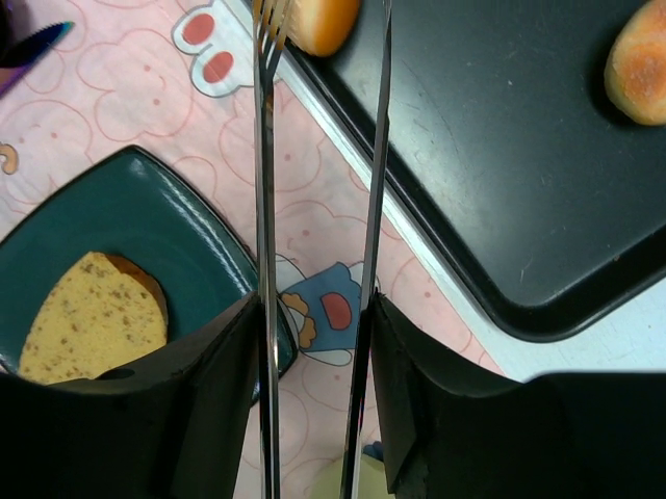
[request] camera frame (x forward, y left, z up): where is the small round roll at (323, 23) relative to the fingertip point, in centimeters?
[reply] [5.3, -0.1, 13.3]
